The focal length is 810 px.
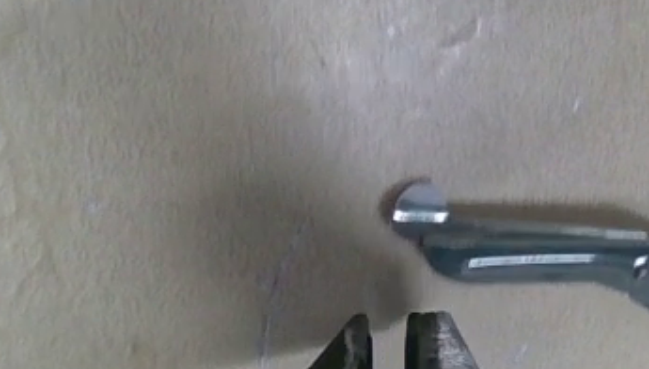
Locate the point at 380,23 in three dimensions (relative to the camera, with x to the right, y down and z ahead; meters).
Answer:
(0.009, -0.024, 0.124)

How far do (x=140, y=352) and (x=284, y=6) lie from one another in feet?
0.211

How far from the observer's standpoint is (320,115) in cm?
12.9

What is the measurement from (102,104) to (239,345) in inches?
2.03

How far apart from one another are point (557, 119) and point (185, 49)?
0.066 meters

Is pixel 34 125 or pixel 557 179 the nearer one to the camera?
pixel 34 125

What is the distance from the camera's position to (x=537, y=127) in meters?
0.141

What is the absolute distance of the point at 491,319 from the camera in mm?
162

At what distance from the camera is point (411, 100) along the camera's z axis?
5.20 inches

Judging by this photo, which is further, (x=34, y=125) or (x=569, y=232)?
(x=569, y=232)

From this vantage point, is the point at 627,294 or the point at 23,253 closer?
the point at 23,253

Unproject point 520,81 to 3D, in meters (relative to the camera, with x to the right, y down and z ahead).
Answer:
(0.034, -0.018, 0.136)

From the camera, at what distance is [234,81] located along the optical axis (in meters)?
0.123

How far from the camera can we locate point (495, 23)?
0.422 ft

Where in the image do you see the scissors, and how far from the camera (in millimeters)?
[559, 256], 156 millimeters

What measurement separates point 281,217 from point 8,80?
0.045m

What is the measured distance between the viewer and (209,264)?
138 mm

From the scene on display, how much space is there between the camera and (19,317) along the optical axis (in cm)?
13.3
